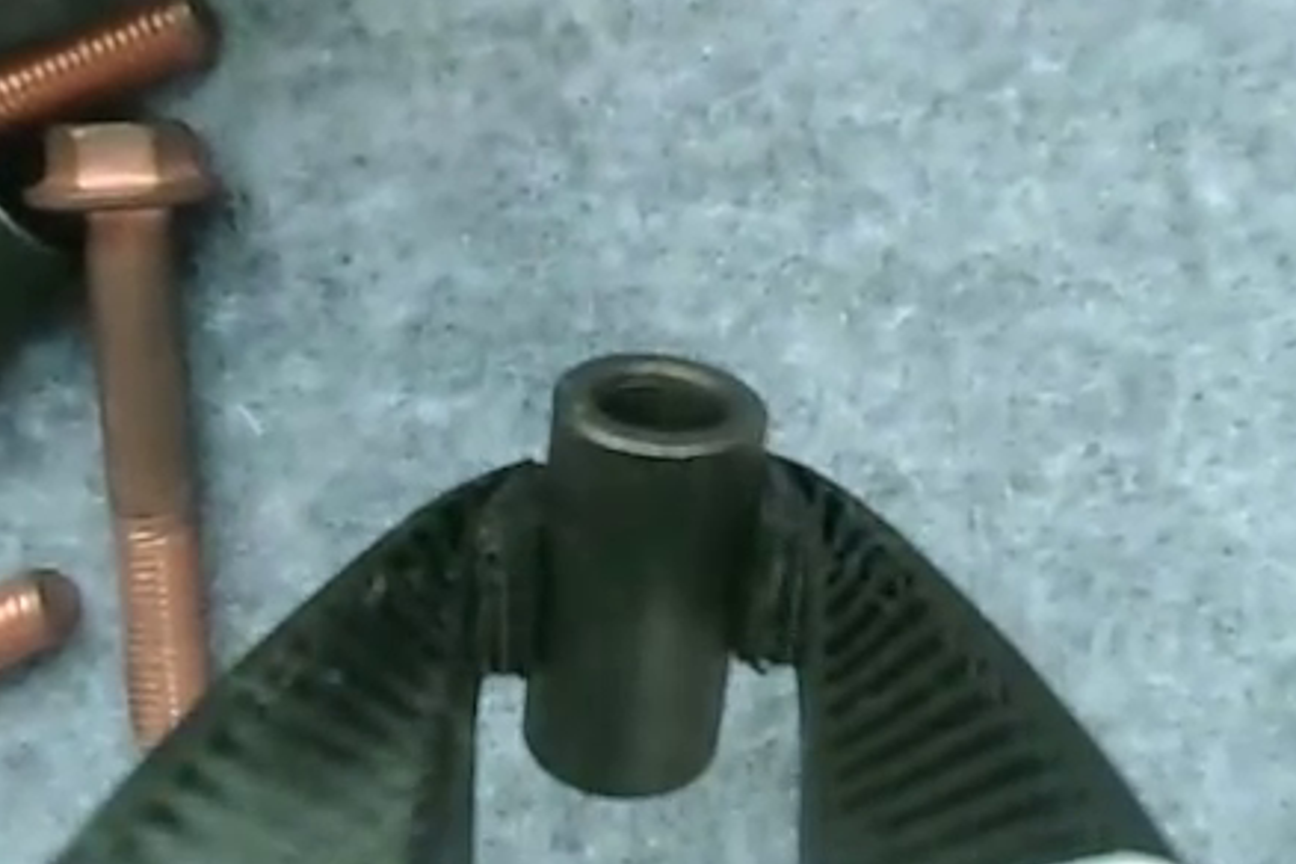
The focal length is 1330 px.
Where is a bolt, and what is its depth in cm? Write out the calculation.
Location: (119, 176)
Opposite edges: (108, 127), (206, 623)
Size in the image = √((206 - 108)² + (623 - 127)²) = 506 px
True size ≈ 6.1 cm
Depth = focal length × true size / size in the image = 1330 × 6.1 / 506 = 16.0 cm
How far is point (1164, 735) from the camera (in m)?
0.151
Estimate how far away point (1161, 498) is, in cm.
14.9
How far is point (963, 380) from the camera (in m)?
0.151
